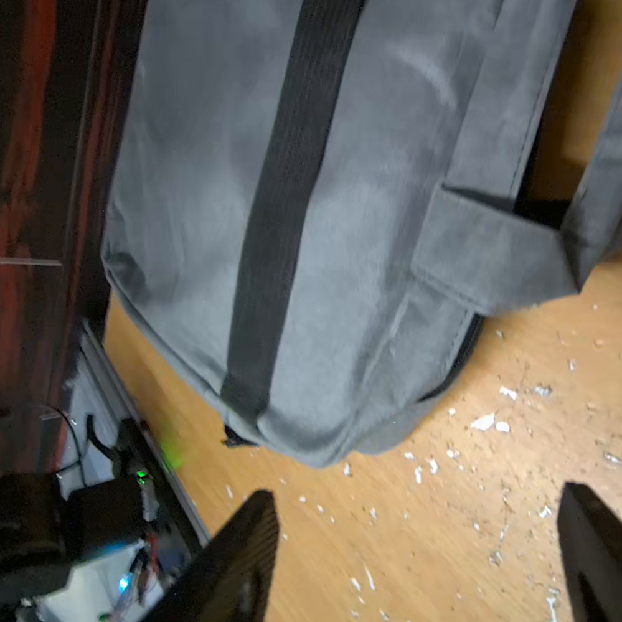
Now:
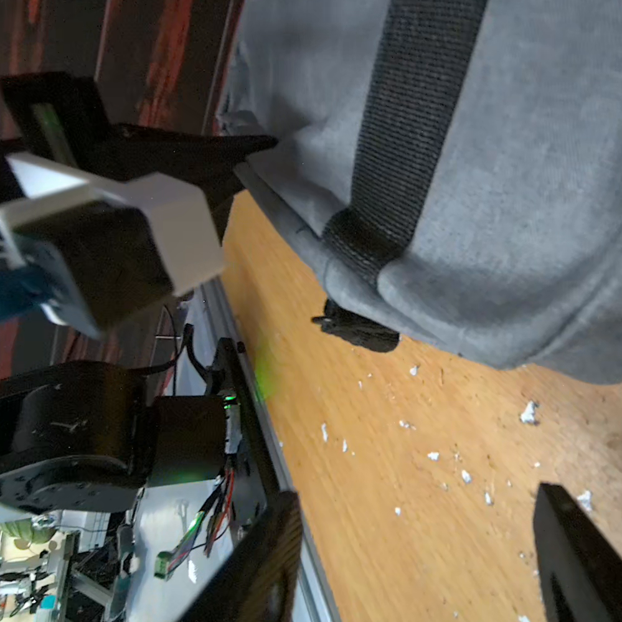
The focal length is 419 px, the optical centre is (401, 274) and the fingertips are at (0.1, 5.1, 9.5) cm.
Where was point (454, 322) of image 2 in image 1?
[296, 449]
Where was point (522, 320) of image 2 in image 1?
[323, 449]
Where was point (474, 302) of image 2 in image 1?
[303, 438]
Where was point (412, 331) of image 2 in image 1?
[278, 450]
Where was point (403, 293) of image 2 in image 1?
[271, 432]
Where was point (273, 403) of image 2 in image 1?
[183, 471]
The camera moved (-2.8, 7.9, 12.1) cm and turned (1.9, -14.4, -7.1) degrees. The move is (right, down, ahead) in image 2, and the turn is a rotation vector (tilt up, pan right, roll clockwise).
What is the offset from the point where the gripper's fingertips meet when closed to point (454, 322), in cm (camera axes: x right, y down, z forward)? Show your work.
In image 1: (296, 449)
Lens distortion: small, but non-square pixels can throw off triangulation
Depth ≈ 11.0 cm
Right of the camera = (x − centre x) × depth ÷ focal length = (454 − 401) × 11.0 ÷ 419 = 1.4 cm
Down from the camera = (y − centre y) × depth ÷ focal length = (322 − 274) × 11.0 ÷ 419 = 1.3 cm
From the fingertips = (right, down, depth) − fingertips = (1.4, 1.3, 11.0) − (0.1, 5.1, 9.5) = (1.3, -3.8, 1.5) cm
If I closed now, would that point be between the fingertips? no
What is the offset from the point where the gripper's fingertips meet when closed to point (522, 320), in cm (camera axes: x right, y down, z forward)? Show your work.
In image 1: (323, 449)
Lens distortion: small, but non-square pixels can throw off triangulation
Depth ≈ 10.0 cm
Right of the camera = (x − centre x) × depth ÷ focal length = (522 − 401) × 10.0 ÷ 419 = 2.9 cm
Down from the camera = (y − centre y) × depth ÷ focal length = (320 − 274) × 10.0 ÷ 419 = 1.1 cm
From the fingertips = (right, down, depth) − fingertips = (2.9, 1.1, 10.0) − (0.1, 5.1, 9.5) = (2.8, -4.0, 0.5) cm
If I closed now, would that point be between the fingertips? no
